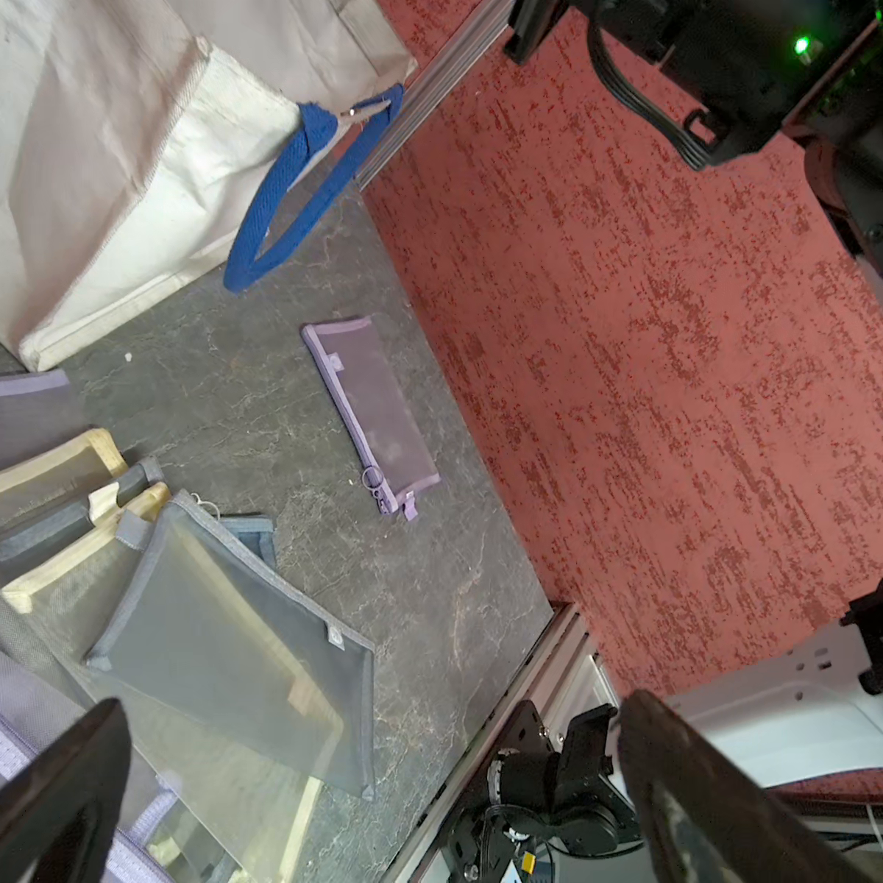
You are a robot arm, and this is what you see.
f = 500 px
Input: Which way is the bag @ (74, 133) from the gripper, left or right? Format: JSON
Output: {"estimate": "left"}
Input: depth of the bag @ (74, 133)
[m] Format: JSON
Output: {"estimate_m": 0.253}
